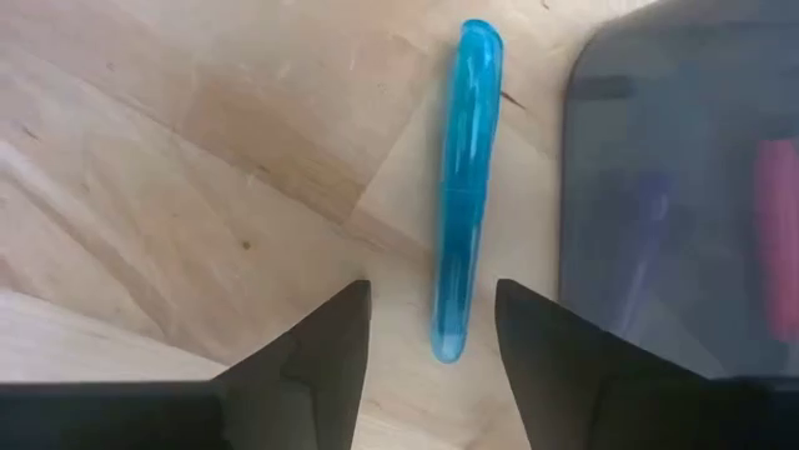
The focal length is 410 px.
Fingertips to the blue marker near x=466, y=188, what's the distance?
3.0 cm.
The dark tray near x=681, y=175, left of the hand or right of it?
Right.
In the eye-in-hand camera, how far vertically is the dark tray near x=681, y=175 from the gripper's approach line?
2.9 cm up.
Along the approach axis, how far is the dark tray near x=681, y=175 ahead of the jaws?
1.7 cm.
